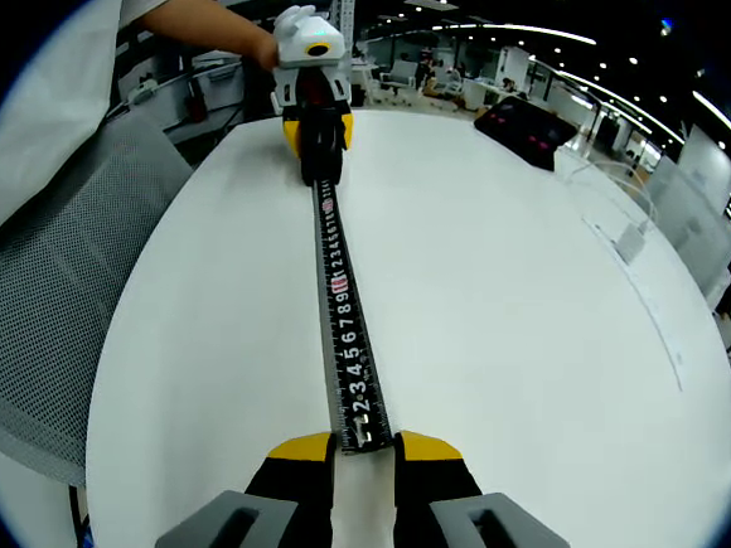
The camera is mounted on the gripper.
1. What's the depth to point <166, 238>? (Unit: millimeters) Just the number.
226
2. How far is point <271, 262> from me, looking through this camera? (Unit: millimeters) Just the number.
204
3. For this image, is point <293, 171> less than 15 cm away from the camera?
no
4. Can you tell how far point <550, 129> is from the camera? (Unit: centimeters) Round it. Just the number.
39
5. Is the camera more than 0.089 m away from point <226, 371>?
yes
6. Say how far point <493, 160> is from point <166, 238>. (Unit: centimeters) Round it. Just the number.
49
